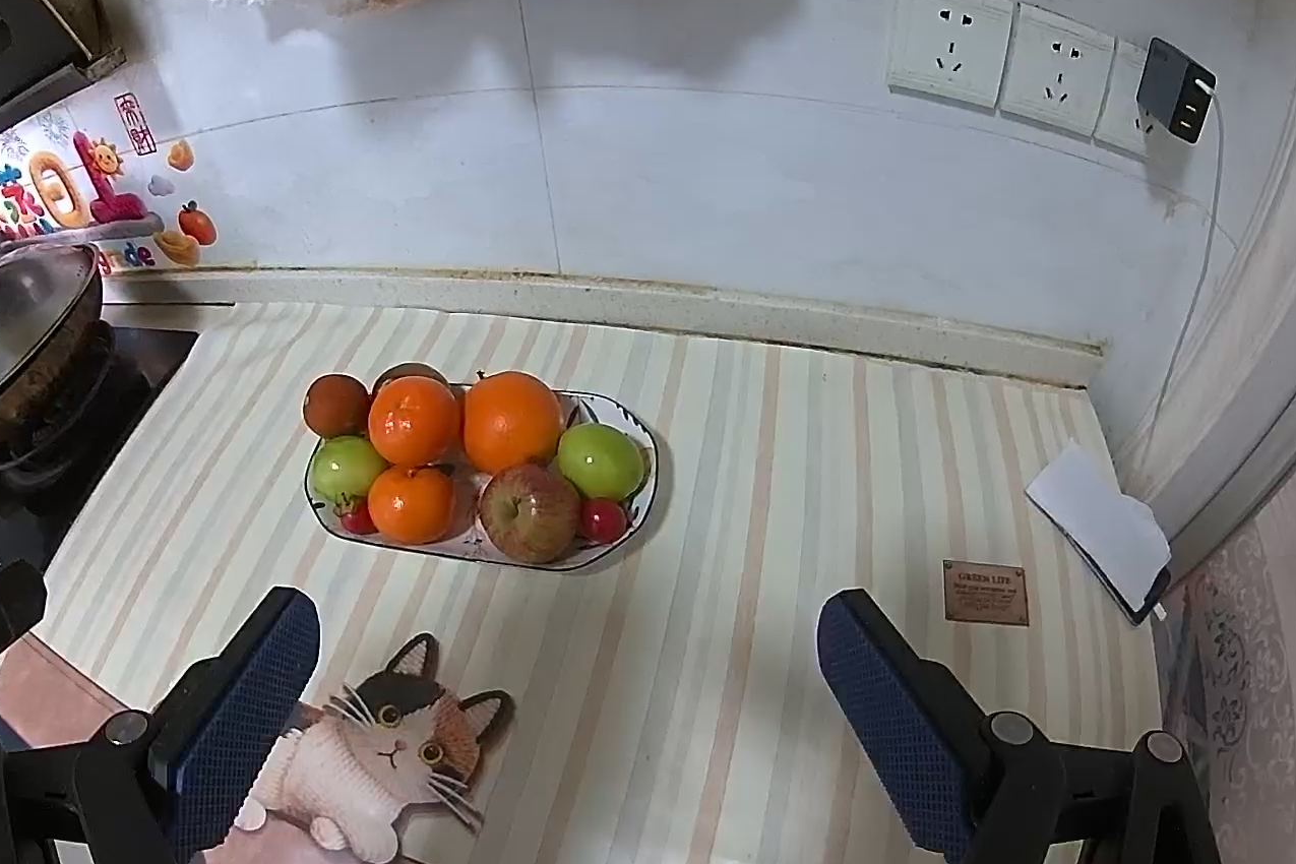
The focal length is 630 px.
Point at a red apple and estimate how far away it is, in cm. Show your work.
Location: (528, 504)
Edge pixels: (481, 497), (576, 528)
Span in pixels = √((576 - 481)² + (528 - 497)²) = 100 px
Physical span ≈ 6.4 cm
Distance = focal length · physical span / span in pixels = 630 · 6.4 / 100 = 40.3 cm
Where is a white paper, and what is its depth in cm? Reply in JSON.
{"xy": [1081, 504], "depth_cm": 38.2}
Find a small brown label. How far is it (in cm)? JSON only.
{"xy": [990, 596], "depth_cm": 36.7}
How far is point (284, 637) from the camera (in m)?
0.097
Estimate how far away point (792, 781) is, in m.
0.314
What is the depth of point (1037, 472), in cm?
42.5
